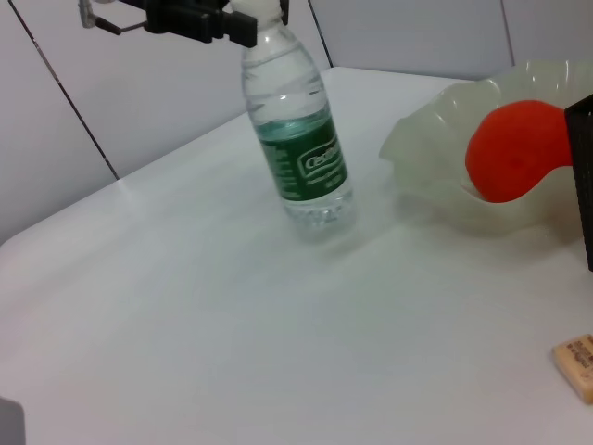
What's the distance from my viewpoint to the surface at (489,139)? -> The camera is 420 mm from the surface at (489,139).
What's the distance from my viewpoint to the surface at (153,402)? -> The camera is 401 mm from the surface at (153,402).
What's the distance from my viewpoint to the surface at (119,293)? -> The camera is 560 mm from the surface at (119,293).
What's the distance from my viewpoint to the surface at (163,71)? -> The camera is 871 mm from the surface at (163,71).
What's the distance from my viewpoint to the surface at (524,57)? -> The camera is 597 mm from the surface at (524,57).
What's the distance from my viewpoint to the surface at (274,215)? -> The camera is 577 mm from the surface at (274,215).
